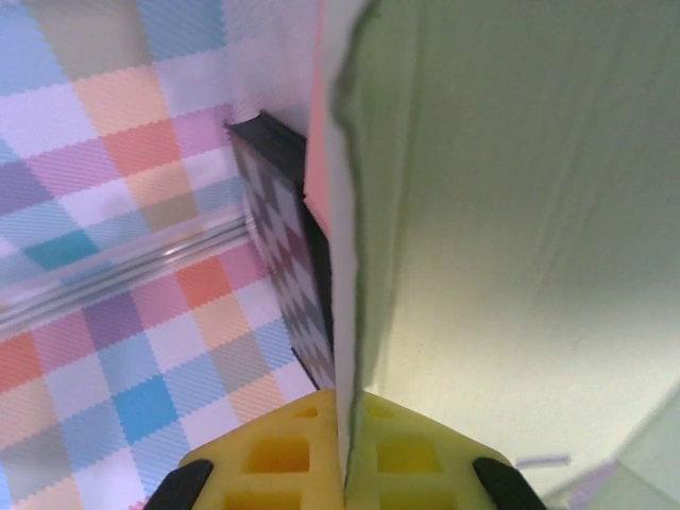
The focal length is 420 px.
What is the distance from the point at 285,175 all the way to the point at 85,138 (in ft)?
1.108

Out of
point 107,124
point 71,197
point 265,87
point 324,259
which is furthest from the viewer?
point 71,197

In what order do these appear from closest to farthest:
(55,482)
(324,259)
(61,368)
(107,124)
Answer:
1. (324,259)
2. (107,124)
3. (55,482)
4. (61,368)

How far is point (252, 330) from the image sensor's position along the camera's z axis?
0.801 m

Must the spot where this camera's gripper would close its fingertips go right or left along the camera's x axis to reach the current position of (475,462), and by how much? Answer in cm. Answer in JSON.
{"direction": "right", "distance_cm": 1.9}

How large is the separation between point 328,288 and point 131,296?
582 mm

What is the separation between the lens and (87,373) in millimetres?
727

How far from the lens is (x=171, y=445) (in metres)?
0.702

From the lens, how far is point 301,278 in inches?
15.52

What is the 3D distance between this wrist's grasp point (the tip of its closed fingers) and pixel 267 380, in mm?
713

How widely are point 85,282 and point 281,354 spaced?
0.383 m

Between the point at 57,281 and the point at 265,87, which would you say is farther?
the point at 57,281

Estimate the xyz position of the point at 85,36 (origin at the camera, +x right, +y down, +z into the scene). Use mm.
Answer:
(-240, -212, 398)

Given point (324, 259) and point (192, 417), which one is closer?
point (324, 259)

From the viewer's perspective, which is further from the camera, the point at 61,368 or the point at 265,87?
the point at 61,368

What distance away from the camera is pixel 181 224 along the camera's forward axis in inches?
30.22

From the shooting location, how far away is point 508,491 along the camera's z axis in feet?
0.180

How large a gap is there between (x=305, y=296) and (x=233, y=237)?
493mm

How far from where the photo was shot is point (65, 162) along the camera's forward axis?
51.6 centimetres

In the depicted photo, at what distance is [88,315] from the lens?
30.20 inches

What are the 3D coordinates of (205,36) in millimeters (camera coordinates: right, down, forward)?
(-143, -242, 457)

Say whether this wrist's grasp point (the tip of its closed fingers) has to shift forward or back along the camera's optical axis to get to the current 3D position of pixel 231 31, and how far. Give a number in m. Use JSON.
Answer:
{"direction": "forward", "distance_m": 0.329}

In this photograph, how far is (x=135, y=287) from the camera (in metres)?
0.800

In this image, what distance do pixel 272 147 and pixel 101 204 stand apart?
391 mm

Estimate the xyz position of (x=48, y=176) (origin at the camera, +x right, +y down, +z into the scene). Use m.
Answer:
(-0.363, -0.101, 0.523)

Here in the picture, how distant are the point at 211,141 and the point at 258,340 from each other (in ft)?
1.239

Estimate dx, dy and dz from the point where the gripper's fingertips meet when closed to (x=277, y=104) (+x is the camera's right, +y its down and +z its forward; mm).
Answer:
(-54, -176, 293)
